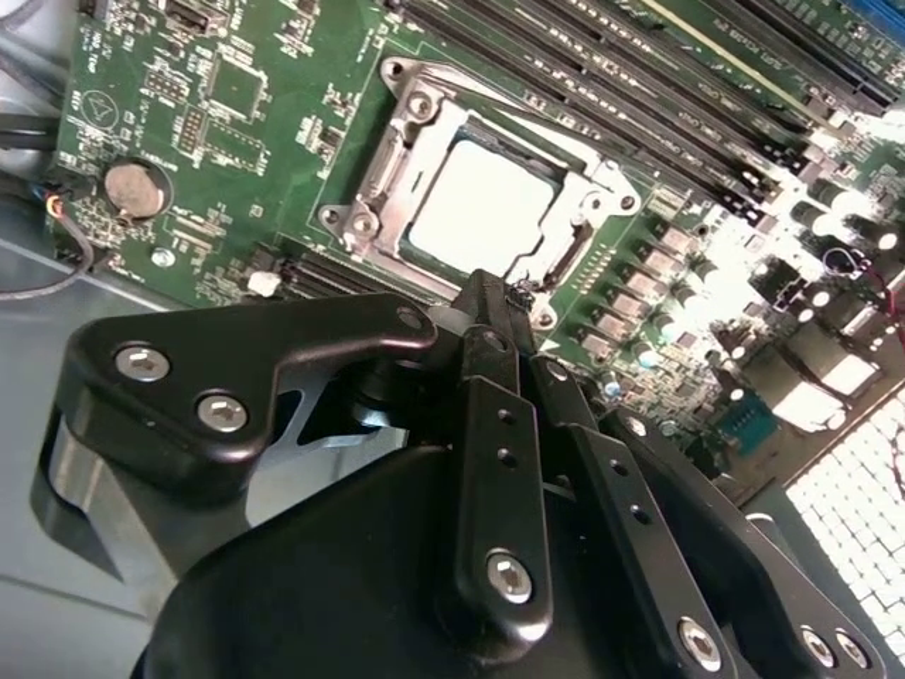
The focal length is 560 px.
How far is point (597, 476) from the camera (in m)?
0.09
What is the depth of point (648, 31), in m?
0.17
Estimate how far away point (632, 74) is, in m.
0.18
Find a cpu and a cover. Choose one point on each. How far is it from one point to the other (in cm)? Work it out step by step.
Cpu: pixel (481, 205), depth ~ 19.8 cm
Cover: pixel (412, 128), depth ~ 18.7 cm
Offset in the image plane ~ 3.4 cm
Depth offset = 19.8 - 18.7 = 1.1 cm
Total distance = sqrt(offset in the image plane**2 + depth offset**2) = sqrt(3.4**2 + 1.1**2) = 3.6 cm
